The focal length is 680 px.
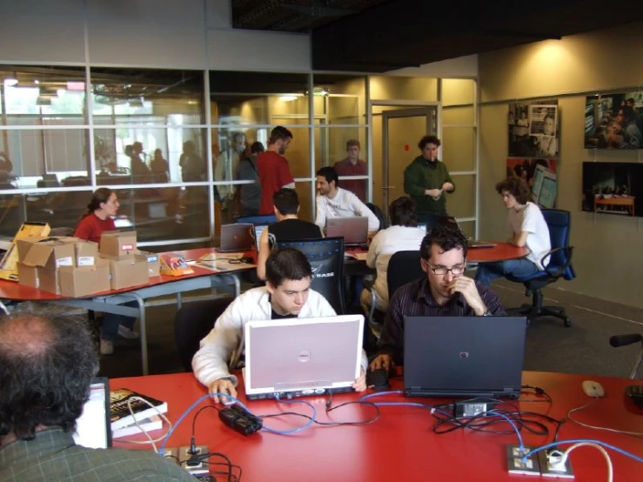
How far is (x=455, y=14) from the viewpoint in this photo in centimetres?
544

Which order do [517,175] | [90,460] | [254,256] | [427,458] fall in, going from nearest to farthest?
[90,460]
[427,458]
[254,256]
[517,175]

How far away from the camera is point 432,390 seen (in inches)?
89.4

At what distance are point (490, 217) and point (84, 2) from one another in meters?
5.35

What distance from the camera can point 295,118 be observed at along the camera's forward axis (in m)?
7.66

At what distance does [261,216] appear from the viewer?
20.8 feet

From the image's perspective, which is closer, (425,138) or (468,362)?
(468,362)

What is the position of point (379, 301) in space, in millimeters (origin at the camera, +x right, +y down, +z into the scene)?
(389, 404, 4551)

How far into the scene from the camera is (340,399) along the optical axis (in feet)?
7.68

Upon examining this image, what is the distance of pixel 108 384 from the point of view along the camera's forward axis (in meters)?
1.76

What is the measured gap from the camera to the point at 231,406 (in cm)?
228

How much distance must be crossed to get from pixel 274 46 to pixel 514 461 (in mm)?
6237

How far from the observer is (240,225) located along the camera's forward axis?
5758mm

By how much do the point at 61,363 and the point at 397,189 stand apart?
7.94 metres

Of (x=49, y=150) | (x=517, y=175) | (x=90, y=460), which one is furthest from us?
(x=517, y=175)

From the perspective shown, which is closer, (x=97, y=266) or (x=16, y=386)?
(x=16, y=386)

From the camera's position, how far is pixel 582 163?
714 cm

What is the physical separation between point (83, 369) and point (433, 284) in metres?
1.81

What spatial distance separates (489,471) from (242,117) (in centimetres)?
600

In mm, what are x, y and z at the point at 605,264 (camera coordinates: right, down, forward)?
(2929, 238, 7035)

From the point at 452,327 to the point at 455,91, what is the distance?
7024 mm

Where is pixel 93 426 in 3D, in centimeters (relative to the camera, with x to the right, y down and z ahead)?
(-57, 47, 171)

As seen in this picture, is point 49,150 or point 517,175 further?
point 517,175
